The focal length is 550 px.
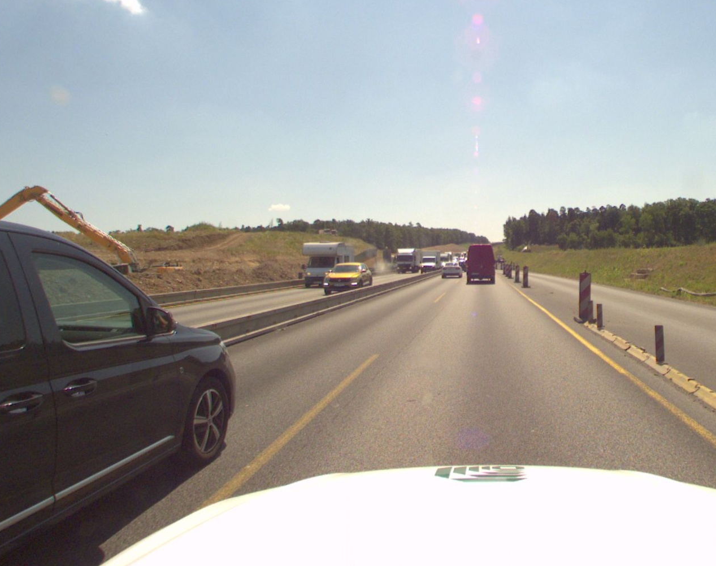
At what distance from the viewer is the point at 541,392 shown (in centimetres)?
606

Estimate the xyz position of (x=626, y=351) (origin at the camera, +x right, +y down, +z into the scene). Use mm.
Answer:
(4365, 1126, 8299)

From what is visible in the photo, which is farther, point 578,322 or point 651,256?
point 651,256

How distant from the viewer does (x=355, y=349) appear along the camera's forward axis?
10.0 metres

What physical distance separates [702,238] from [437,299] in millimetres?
22149

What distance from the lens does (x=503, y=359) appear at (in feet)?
27.1

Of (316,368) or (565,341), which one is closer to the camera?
(316,368)

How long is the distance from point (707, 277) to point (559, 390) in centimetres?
2466

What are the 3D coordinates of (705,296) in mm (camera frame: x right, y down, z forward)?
(13597, 560, 19304)

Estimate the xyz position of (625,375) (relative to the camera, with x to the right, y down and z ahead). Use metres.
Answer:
(3.47, 1.20, 6.64)

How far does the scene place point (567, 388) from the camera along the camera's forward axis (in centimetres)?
610

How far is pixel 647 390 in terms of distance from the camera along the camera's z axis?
5.83 meters

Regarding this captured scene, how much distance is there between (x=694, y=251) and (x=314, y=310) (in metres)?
27.4

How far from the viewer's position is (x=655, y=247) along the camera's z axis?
142 feet

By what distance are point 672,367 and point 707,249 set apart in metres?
28.9

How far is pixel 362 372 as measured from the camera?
7.95 m

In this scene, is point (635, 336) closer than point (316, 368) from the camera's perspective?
No

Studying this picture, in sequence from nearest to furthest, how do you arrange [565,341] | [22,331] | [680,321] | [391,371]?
[22,331] → [391,371] → [565,341] → [680,321]

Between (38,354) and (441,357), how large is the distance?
22.1 ft

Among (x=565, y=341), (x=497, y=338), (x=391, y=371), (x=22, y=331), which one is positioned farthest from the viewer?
(x=497, y=338)

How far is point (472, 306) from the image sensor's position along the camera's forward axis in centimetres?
1852

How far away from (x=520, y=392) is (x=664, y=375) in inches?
81.5

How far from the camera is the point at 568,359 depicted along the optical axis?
8.01 metres
